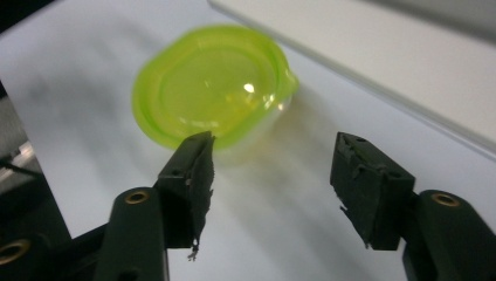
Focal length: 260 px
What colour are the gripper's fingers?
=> Black
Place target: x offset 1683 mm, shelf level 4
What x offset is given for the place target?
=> The x offset for the place target is 1683 mm.
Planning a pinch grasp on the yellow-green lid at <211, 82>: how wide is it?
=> 101 mm
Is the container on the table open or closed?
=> Closed
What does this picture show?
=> A robot gripper's two dark fingers are above a white surface, near a small container with a yellow-green lid.
